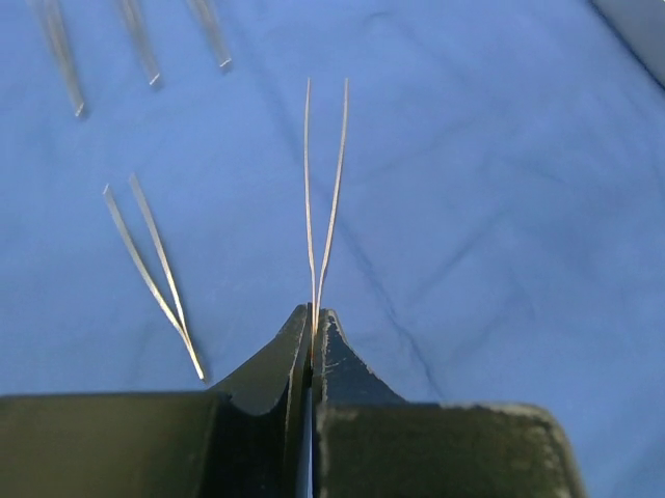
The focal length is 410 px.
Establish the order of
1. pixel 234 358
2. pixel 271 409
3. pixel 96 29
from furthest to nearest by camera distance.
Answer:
pixel 96 29 > pixel 234 358 > pixel 271 409

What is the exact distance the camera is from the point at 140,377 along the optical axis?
0.721 ft

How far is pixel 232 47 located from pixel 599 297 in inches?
12.22

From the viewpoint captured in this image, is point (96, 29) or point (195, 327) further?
point (96, 29)

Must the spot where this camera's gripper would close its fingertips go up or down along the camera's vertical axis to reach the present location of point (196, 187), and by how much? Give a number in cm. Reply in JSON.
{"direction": "up", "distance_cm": 6.6}

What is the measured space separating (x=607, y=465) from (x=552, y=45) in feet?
1.035

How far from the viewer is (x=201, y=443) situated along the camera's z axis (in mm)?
33

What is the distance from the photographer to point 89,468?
0.099ft

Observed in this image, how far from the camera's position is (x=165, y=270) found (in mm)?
238

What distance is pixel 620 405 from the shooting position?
25.4 cm

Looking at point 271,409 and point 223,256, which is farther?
point 223,256

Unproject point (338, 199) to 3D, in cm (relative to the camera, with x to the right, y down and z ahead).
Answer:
(-0.1, -3.5, 26.6)

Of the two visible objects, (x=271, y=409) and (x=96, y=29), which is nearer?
(x=271, y=409)

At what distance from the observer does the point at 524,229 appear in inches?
11.01

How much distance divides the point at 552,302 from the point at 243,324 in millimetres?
200

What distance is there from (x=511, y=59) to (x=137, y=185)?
29.6 cm

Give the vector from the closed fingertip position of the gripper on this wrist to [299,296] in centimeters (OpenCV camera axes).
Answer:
(-1.6, 0.2, 9.7)

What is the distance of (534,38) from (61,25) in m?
0.357

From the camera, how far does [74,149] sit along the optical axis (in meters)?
0.251

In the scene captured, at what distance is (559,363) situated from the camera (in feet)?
0.840

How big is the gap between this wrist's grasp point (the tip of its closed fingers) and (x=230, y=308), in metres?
0.105

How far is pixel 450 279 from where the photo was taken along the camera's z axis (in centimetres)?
26.2

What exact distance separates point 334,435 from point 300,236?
0.227m

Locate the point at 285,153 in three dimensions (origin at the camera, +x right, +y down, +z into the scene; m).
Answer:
(-0.036, -0.066, 0.271)

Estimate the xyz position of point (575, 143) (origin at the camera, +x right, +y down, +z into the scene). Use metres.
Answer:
(0.181, -0.083, 0.307)

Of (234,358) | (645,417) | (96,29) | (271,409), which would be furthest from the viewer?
(96,29)

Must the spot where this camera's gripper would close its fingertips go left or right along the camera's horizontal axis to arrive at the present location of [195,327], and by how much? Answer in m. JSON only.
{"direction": "left", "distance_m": 0.074}
